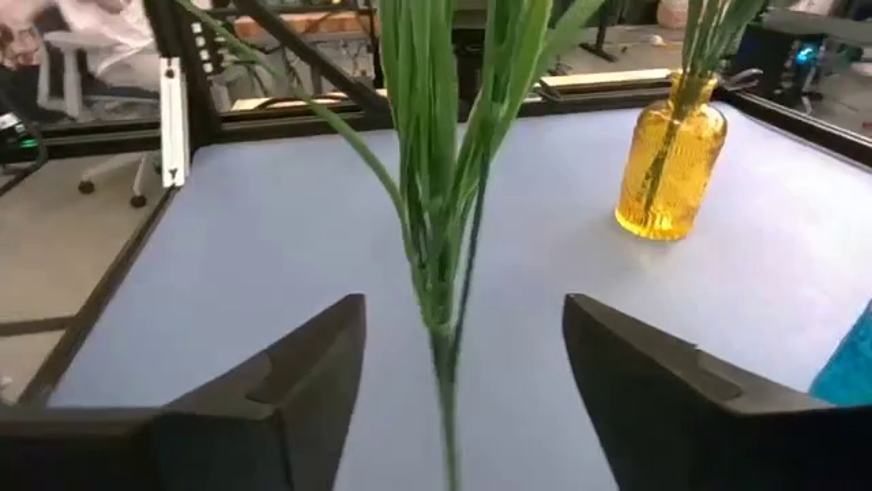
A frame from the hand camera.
If the rule is 'grab the yellow vase at (676, 143) unless it is closer to the camera than the blue vase at (842, 381)', should the yellow vase at (676, 143) be grabbed?
[A] yes
[B] no
[A]
After exchanging the positions of the yellow vase at (676, 143) and the blue vase at (842, 381), would the camera see the blue vase at (842, 381) as the more distant of the two?
[A] yes
[B] no
[A]
Suppose a hand presses on the camera-view right side of the blue vase at (842, 381) and shoves it sideways; will the blue vase at (842, 381) go away from the gripper or toward the gripper?
[A] toward the gripper
[B] away from the gripper
[A]
If the blue vase at (842, 381) were slid sideways to the farther side edge of the photo, which edge would it reach, left or right?
[A] right
[B] left
[B]
Say the yellow vase at (676, 143) is blown rightward. Does it drift toward the middle or the edge of the image?
[A] the edge
[B] the middle
[A]
